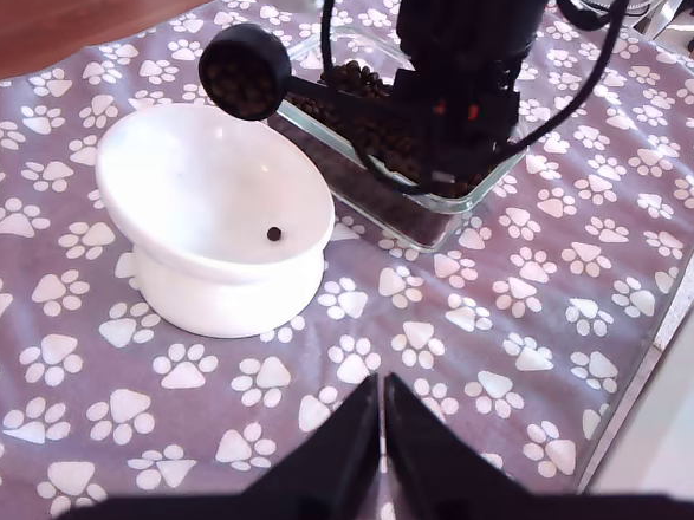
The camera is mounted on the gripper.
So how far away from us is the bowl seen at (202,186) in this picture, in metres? 0.34
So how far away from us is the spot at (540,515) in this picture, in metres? 0.05
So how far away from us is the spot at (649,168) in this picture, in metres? 0.47
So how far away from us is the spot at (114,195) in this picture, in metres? 0.27
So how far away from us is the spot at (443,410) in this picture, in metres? 0.31
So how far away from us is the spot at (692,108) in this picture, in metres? 0.53
